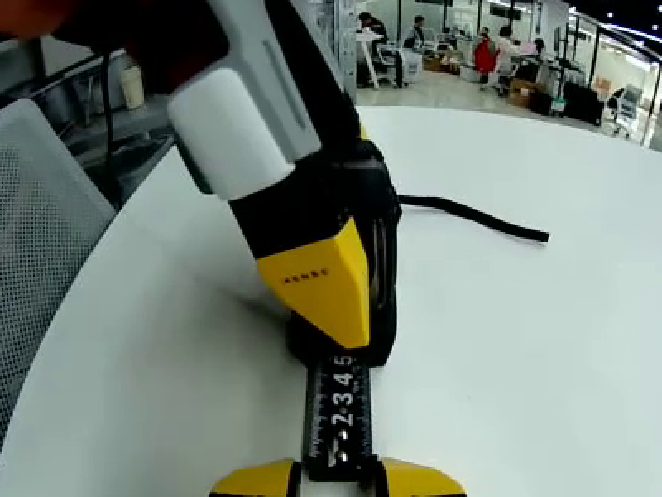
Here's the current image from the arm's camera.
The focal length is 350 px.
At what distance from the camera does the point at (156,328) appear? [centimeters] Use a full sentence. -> From the lens, the point at (156,328) is about 17.6 cm away.
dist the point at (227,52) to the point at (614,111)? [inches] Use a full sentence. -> The vector from the point at (227,52) to the point at (614,111) has a length of 230.6 in.
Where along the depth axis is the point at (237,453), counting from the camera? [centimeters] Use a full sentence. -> From where the picture was taken, the point at (237,453) is about 12.1 cm away.
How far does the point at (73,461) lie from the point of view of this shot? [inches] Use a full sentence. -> In camera coordinates, the point at (73,461) has a depth of 4.3 in.
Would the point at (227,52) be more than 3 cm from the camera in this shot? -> yes
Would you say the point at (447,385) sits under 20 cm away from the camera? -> yes
